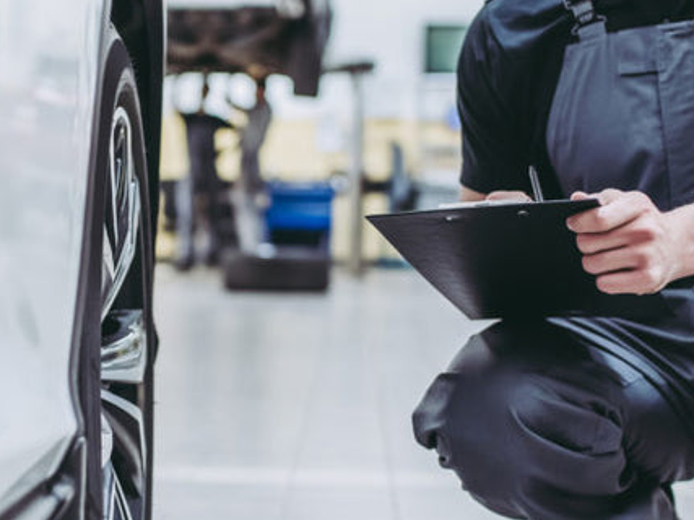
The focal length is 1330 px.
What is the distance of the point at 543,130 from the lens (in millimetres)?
1814

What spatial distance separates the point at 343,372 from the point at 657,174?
3189mm

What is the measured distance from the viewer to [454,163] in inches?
577

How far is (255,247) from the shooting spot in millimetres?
9381

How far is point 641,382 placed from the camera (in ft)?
5.25

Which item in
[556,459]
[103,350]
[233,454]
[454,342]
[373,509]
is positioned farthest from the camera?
[454,342]

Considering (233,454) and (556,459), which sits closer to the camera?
(556,459)

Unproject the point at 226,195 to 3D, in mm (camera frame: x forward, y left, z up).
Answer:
(10628, 963, 513)

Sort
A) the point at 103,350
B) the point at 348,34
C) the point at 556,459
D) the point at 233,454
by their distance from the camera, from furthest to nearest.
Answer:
the point at 348,34 → the point at 233,454 → the point at 556,459 → the point at 103,350

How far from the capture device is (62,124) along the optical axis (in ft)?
3.24

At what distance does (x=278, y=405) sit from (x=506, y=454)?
241cm

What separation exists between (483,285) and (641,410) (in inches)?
9.2

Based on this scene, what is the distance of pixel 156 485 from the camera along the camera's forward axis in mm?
2803

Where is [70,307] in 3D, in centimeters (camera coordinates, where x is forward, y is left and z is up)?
(102, 21, -4)

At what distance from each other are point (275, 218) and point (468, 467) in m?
8.40

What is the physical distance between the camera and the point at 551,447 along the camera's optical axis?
5.06 ft

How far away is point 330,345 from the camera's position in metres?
5.74

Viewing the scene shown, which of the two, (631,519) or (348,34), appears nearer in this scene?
(631,519)

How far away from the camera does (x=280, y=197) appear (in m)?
9.97

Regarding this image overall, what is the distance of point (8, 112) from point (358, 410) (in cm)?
310

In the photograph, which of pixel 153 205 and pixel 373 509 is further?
pixel 373 509

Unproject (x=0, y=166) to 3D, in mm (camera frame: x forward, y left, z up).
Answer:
(842, 223, 60)

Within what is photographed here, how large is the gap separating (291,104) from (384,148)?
1.22 meters
